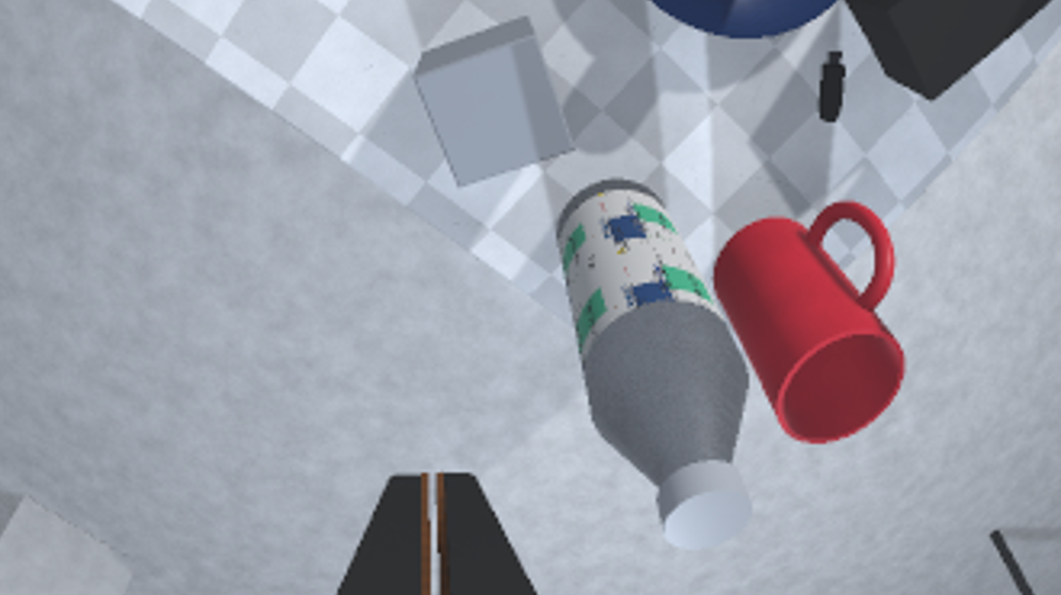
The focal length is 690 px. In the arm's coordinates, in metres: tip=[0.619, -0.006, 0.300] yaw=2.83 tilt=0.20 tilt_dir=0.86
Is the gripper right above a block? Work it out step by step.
Block: at (493, 101)
Where the gripper would land: (463, 104)
Error right in the picture ≈ 0.012 m
Error up in the picture ≈ 0.002 m
Picture right, in the arm's axes = (cos(yaw), sin(yaw)) = (cos(2.83), sin(2.83)) = (-0.952, 0.307)
Picture up, in the arm's axes = (-sin(yaw), cos(yaw)) = (-0.307, -0.952)
Move = error right × picture right + error up × picture up = 0.012 × (-0.952, 0.307) + 0.002 × (-0.307, -0.952) = (-0.012, 0.002) m
New position = tip + move = (0.619, -0.006) + (-0.012, 0.002) = (0.607, -0.004) m
Distance to move = √((-0.012)² + 0.002²) = 0.012 m
Lined up (within 0.02 m)? 0.012 < 0.02, so yes
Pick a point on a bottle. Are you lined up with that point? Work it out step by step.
Bottle: at (657, 358)
Where the gripper would land: (463, 104)
Error right in the picture ≈ 0.070 m
Error up in the picture ≈ -0.061 m
Picture right, in the arm's axes = (cos(yaw), sin(yaw)) = (cos(2.83), sin(2.83)) = (-0.952, 0.307)
Picture up, in the arm's axes = (-sin(yaw), cos(yaw)) = (-0.307, -0.952)
Move = error right × picture right + error up × picture up = 0.070 × (-0.952, 0.307) + (-0.061) × (-0.307, -0.952) = (-0.048, 0.080) m
New position = tip + move = (0.619, -0.006) + (-0.048, 0.080) = (0.571, 0.074) m
Distance to move = √((-0.048)² + 0.080²) = 0.093 m
Lined up (within 0.02 m)? 0.093 ≥ 0.02, so no
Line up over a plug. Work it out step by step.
Plug: at (831, 88)
Where the gripper would land: (463, 104)
Error right in the picture ≈ 0.194 m
Error up in the picture ≈ 0.008 m
Picture right, in the arm's axes = (cos(yaw), sin(yaw)) = (cos(2.83), sin(2.83)) = (-0.952, 0.307)
Picture up, in the arm's axes = (-sin(yaw), cos(yaw)) = (-0.307, -0.952)
Move = error right × picture right + error up × picture up = 0.194 × (-0.952, 0.307) + 0.008 × (-0.307, -0.952) = (-0.187, 0.052) m
New position = tip + move = (0.619, -0.006) + (-0.187, 0.052) = (0.432, 0.046) m
Distance to move = √((-0.187)² + 0.052²) = 0.194 m
Lined up before the move (within 0.02 m)? 0.194 ≥ 0.02, so no
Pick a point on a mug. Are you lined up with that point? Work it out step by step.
Mug: at (808, 313)
Where the gripper would land: (463, 104)
Error right in the picture ≈ 0.161 m
Error up in the picture ≈ -0.079 m
Picture right, in the arm's axes = (cos(yaw), sin(yaw)) = (cos(2.83), sin(2.83)) = (-0.952, 0.307)
Picture up, in the arm's axes = (-sin(yaw), cos(yaw)) = (-0.307, -0.952)
Move = error right × picture right + error up × picture up = 0.161 × (-0.952, 0.307) + (-0.079) × (-0.307, -0.952) = (-0.129, 0.125) m
New position = tip + move = (0.619, -0.006) + (-0.129, 0.125) = (0.490, 0.119) m
Distance to move = √((-0.129)² + 0.125²) = 0.180 m
Lined up (within 0.02 m)? 0.180 ≥ 0.02, so no
